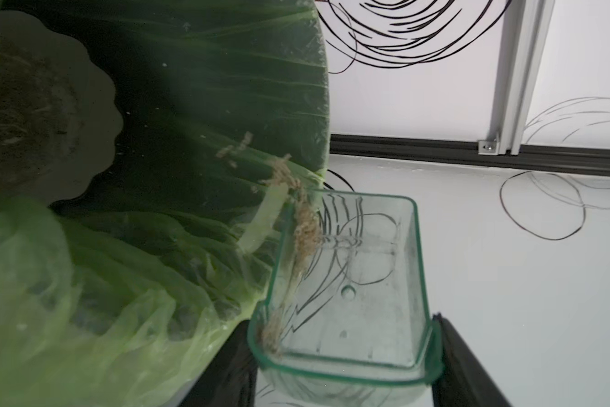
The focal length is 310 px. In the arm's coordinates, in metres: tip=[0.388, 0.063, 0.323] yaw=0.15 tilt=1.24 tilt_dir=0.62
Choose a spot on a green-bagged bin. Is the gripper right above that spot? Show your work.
Green-bagged bin: pixel (83, 303)
Spot straight below the gripper: (171, 291)
Offset right in the picture ≈ -0.034 m
Offset up in the picture ≈ 0.011 m, after correcting for the viewing angle (in raw pixels, the point is below the landing spot)
Picture right, in the arm's axes = (cos(yaw), sin(yaw)) = (cos(0.15), sin(0.15)) = (0.989, 0.149)
Picture up, in the arm's axes = (-sin(yaw), cos(yaw)) = (-0.149, 0.989)
Move = offset right * picture right + offset up * picture up = -0.034 * (0.989, 0.149) + 0.011 * (-0.149, 0.989) = (-0.035, 0.006) m
Goal = tip + move = (0.388, 0.063) + (-0.035, 0.006) = (0.353, 0.069) m
Distance to move = sqrt((-0.035)^2 + 0.006^2) = 0.036 m
Lined up (within 0.02 m)? 0.036 >= 0.02, so no
